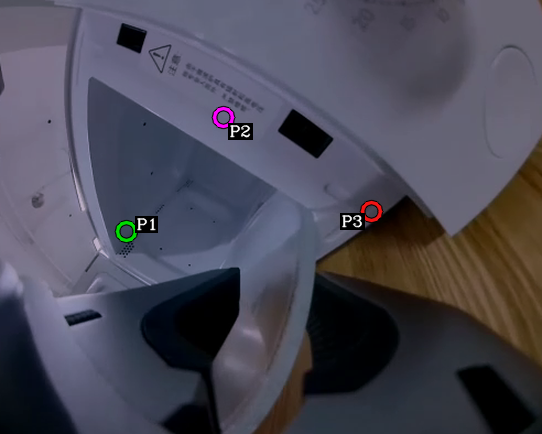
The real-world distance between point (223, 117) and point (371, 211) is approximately 3.6 inches.
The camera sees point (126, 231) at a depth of 9.1 inches.
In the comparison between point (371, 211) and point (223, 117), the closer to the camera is point (223, 117).
